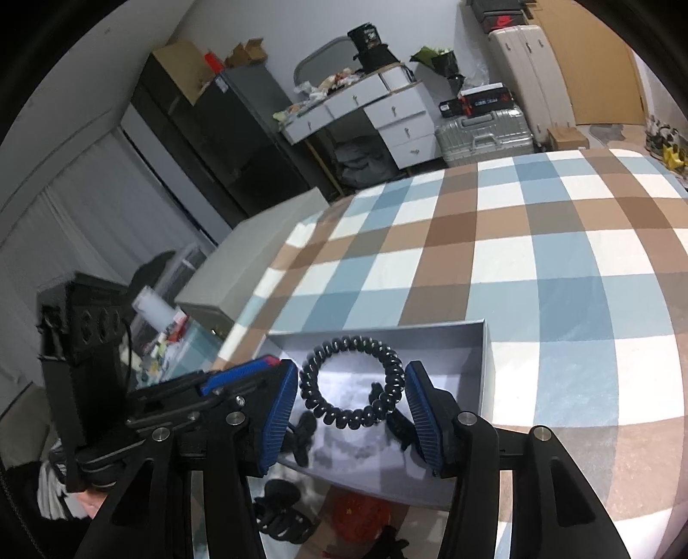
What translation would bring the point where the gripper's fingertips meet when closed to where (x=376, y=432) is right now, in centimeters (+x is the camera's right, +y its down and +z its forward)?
(1.7, 6.0, 4.4)

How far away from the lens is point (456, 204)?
0.326 meters

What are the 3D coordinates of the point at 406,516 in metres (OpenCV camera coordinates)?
(0.035, 0.138, 0.123)

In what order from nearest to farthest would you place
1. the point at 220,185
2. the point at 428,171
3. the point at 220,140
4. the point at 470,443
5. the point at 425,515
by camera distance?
1. the point at 470,443
2. the point at 425,515
3. the point at 428,171
4. the point at 220,140
5. the point at 220,185

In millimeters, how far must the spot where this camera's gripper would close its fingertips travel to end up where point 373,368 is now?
83

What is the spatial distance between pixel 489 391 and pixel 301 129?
1856 mm

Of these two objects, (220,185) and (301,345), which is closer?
(301,345)

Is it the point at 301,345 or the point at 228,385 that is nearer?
the point at 228,385

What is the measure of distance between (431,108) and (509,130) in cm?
55.4

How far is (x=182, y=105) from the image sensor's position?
1.479m

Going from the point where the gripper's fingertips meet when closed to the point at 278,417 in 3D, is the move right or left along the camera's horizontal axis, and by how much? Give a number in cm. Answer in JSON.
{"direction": "left", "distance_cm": 2.6}

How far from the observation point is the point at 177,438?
62 mm

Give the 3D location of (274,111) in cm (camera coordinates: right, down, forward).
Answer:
(-58.3, -141.5, 158.3)

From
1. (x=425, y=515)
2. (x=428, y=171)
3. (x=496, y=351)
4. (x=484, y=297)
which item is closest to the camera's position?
(x=425, y=515)

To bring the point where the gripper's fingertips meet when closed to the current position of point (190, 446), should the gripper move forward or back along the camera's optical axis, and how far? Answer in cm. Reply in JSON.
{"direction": "back", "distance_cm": 6.8}

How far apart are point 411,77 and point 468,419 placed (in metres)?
1.737

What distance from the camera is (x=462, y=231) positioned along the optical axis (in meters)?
0.282

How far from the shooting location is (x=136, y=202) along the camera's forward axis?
2279 millimetres

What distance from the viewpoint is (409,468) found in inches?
5.66

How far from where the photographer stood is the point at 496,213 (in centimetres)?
27.1

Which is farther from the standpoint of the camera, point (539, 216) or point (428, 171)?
point (428, 171)

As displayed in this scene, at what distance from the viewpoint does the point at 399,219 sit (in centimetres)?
37.2

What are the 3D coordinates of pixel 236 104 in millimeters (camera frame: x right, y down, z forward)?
(-821, -1379, 1382)

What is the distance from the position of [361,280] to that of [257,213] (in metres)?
2.335

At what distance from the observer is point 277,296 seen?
0.410 m

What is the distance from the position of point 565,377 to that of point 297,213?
0.535 m

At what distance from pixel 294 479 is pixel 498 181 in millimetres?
431
